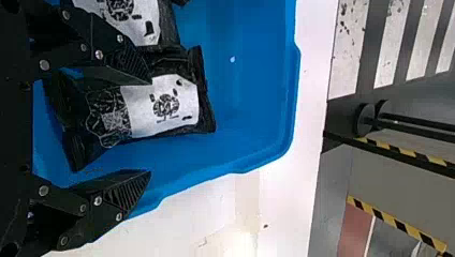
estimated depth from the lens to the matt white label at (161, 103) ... 202 mm.
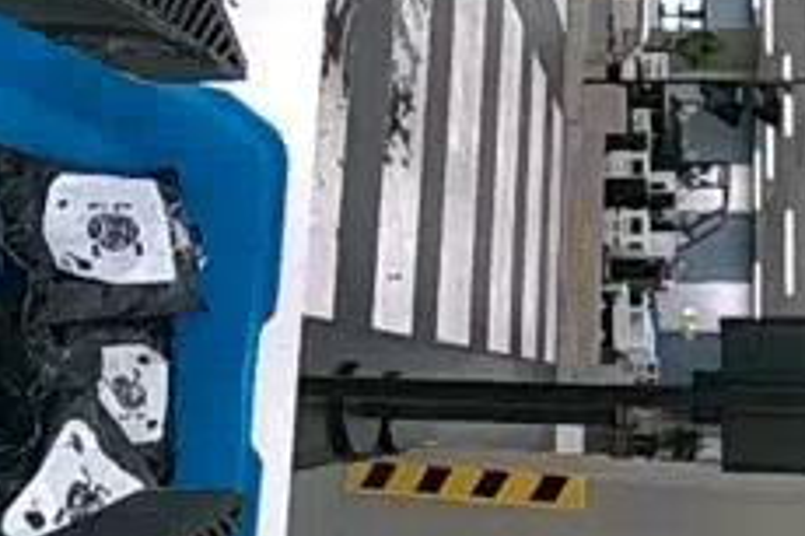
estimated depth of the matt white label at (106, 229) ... 382 mm.
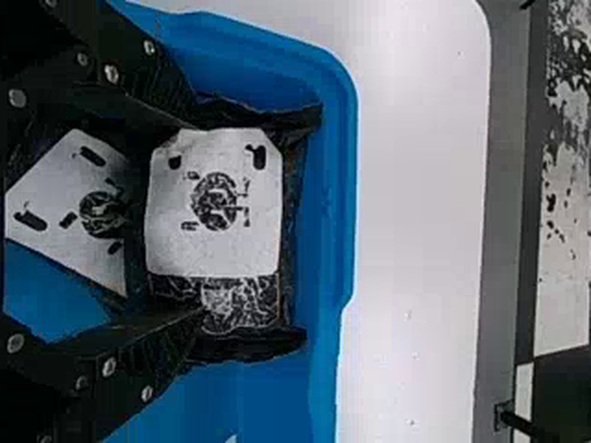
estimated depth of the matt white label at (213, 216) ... 167 mm.
